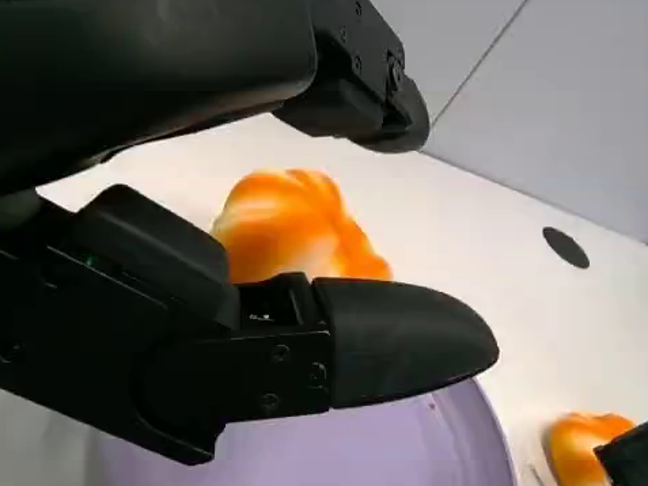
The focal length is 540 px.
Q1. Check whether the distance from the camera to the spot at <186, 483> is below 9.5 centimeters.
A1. No

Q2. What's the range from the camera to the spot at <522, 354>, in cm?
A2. 36.2 centimeters

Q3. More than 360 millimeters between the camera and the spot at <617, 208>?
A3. Yes

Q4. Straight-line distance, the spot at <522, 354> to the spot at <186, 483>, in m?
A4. 0.241 meters

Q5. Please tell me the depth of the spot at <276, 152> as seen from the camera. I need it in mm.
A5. 404 millimeters

